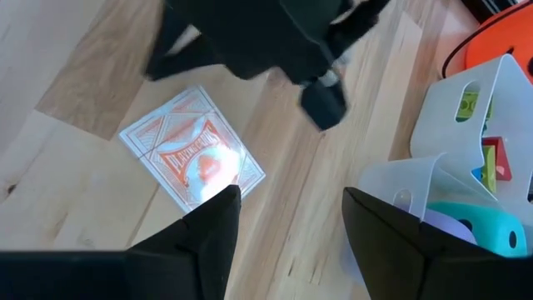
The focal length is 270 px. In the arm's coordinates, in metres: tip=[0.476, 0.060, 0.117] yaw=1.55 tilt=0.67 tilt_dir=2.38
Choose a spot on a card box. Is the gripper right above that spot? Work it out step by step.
Card box: pixel (191, 157)
Going straight down, the gripper lands at: (207, 190)
Gap right in the image ≈ -0.013 m
Gap up in the image ≈ 0.026 m
Image right, in the arm's axes = (cos(yaw), sin(yaw)) = (cos(1.55), sin(1.55)) = (0.021, 1.000)
Image up, in the arm's axes = (-sin(yaw), cos(yaw)) = (-1.000, 0.021)
Move = gap right × image right + gap up × image up = -0.013 × (0.021, 1.000) + 0.026 × (-1.000, 0.021) = (-0.026, -0.012) m
Target = tip + move = (0.476, 0.060) + (-0.026, -0.012) = (0.450, 0.048) m
Length of the move = √((-0.026)² + (-0.012)²) = 0.029 m
Lined up (within 0.02 m)? 0.029 ≥ 0.02, so no
